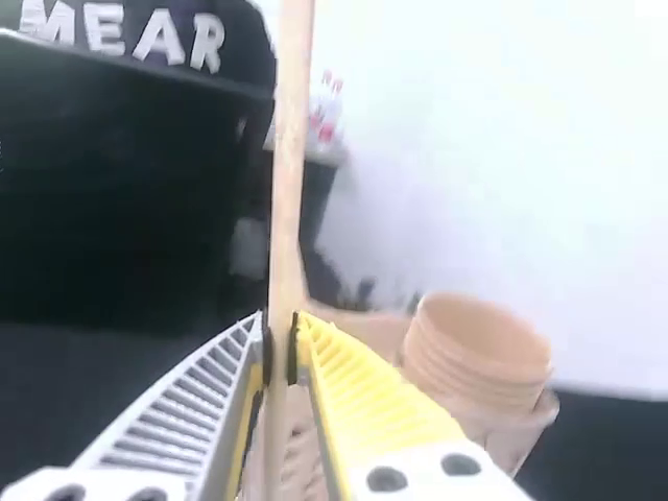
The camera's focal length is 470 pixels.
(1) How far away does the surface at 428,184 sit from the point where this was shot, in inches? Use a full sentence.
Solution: The camera is separated from the surface at 428,184 by 44 inches.
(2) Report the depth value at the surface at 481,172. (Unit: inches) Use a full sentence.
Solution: The z-distance from the camera to the surface at 481,172 is 39 inches.
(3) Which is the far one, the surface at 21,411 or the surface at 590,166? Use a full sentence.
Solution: Of the two, the surface at 21,411 and the surface at 590,166, the farther is the surface at 590,166.
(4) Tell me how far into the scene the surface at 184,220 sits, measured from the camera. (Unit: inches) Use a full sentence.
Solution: Relative to the camera, the surface at 184,220 sits at a depth of 23 inches.
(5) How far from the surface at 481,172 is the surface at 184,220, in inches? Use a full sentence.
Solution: The estimated distance from the surface at 481,172 to the surface at 184,220 is 26 inches.
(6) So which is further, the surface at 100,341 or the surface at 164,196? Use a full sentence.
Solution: Of the surface at 100,341 and the surface at 164,196, the one with the larger depth is the surface at 164,196.
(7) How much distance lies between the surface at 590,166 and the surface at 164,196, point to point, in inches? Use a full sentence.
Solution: The 3D distance between the surface at 590,166 and the surface at 164,196 comes to 26 inches.
